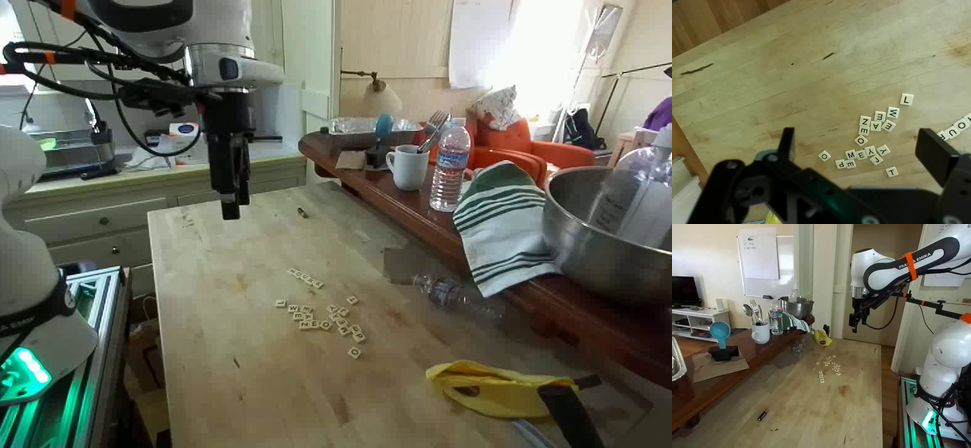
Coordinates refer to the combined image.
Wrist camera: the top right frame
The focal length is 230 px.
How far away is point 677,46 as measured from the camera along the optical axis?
4.604 ft

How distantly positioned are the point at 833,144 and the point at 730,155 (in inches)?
9.63

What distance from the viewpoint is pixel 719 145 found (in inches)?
20.17

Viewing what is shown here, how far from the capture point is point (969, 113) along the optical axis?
383 mm

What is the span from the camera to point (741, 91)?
17.74 inches

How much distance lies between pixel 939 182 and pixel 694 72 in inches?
18.64

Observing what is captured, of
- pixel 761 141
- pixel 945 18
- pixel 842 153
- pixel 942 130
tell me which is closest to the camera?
pixel 945 18

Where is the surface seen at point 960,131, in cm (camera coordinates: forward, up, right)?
(39.2, -3.2, 23.1)

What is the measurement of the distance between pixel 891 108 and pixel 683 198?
196.9 centimetres

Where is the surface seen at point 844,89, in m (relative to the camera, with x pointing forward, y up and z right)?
(0.409, 0.040, 0.040)

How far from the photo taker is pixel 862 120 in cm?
41.9

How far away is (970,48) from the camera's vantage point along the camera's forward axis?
35.0cm

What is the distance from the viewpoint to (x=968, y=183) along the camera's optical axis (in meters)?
0.092

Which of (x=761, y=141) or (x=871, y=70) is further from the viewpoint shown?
(x=761, y=141)

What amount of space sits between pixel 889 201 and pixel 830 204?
26 millimetres

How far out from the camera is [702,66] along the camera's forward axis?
1.467ft
